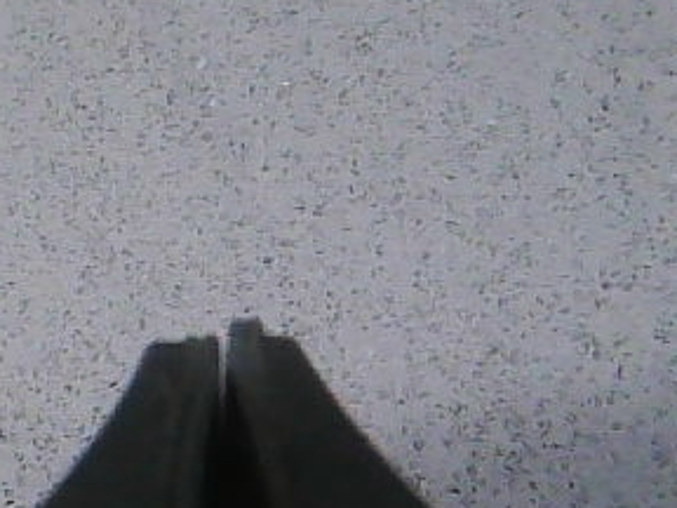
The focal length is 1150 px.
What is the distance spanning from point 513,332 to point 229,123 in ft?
0.420

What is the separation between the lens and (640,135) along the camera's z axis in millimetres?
386

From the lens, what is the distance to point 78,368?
0.391 metres

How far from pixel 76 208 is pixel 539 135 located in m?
0.166

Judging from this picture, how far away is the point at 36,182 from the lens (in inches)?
16.71

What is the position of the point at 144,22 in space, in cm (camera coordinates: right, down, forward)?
(-7.6, -9.1, 44.5)

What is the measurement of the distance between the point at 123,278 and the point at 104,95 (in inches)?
3.09

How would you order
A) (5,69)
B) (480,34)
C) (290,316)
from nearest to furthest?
(290,316) < (480,34) < (5,69)

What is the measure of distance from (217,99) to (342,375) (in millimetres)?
117

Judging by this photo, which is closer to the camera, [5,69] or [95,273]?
[95,273]

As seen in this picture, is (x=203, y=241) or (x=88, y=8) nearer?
(x=203, y=241)

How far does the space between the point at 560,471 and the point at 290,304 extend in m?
0.098

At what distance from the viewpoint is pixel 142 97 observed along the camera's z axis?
430 mm

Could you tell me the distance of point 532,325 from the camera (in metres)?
0.368

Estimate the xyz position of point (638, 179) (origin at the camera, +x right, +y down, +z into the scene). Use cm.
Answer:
(9.5, -2.4, 38.0)

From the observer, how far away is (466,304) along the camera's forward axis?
37.4 cm

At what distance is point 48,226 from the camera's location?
0.415 meters

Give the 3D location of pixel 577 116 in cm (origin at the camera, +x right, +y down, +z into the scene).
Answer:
(7.9, -4.6, 39.3)

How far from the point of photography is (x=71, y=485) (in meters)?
0.089

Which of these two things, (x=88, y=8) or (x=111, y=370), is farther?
(x=88, y=8)

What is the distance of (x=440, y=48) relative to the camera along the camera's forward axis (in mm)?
414

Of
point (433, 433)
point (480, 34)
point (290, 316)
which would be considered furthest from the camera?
point (480, 34)

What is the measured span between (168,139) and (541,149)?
133 millimetres
